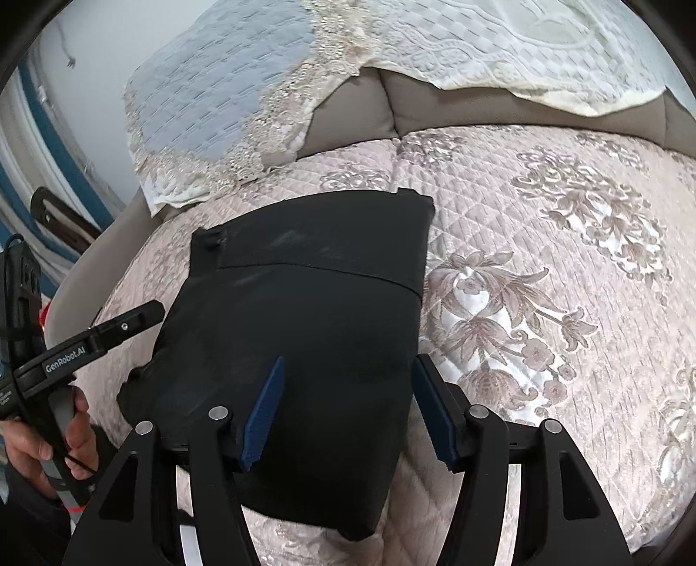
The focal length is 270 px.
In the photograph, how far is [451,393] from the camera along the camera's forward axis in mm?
85

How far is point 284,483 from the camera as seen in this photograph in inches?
4.11

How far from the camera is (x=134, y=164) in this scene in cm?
55.8

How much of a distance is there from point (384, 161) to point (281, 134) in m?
0.211

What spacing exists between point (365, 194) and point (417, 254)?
0.248 feet

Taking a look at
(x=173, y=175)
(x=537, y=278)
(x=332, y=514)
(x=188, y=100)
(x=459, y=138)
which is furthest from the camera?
(x=173, y=175)

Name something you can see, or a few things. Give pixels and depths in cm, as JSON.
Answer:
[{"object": "pink quilted sofa cover", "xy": [544, 269], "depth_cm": 17.1}, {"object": "black garment", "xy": [305, 331], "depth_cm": 15.2}]

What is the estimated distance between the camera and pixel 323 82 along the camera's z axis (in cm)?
37.3

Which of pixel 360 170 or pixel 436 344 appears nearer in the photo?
pixel 436 344

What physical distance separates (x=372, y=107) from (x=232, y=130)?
29.0 centimetres

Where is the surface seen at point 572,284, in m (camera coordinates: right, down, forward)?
(0.175, -0.007, 0.152)

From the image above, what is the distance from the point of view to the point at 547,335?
0.463 ft

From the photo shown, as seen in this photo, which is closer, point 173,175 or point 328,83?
point 328,83

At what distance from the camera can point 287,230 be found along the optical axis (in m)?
0.201

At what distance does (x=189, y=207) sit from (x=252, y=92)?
1.130 ft

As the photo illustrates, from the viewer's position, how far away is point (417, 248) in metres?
0.199

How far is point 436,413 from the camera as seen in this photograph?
8.1cm

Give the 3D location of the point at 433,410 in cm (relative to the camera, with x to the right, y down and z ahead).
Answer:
(3.1, 4.1, 8.4)
